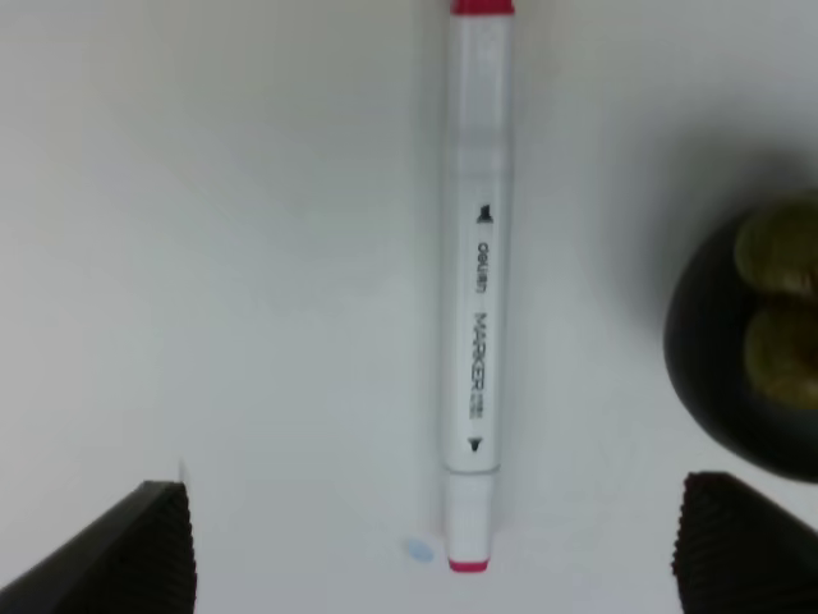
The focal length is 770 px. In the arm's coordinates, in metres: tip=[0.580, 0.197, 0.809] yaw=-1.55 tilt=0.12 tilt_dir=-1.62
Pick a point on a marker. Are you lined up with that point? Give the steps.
Marker: pixel (474, 294)
Going straight down, the gripper lands at: (393, 317)
Error right in the image ≈ 0.018 m
Error up in the image ≈ 0.010 m
Image right, in the arm's axes = (cos(yaw), sin(yaw)) = (cos(-1.55), sin(-1.55)) = (0.021, -1.000)
Image up, in the arm's axes = (-sin(yaw), cos(yaw)) = (1.000, 0.021)
Move = error right · image right + error up · image up = 0.018 · (0.021, -1.000) + 0.010 · (1.000, 0.021) = (0.010, -0.018) m
New position = tip + move = (0.580, 0.197) + (0.010, -0.018) = (0.590, 0.179) m
Length of the move = √(0.010² + (-0.018)²) = 0.021 m
Lined up (within 0.02 m)? 0.021 ≥ 0.02, so no
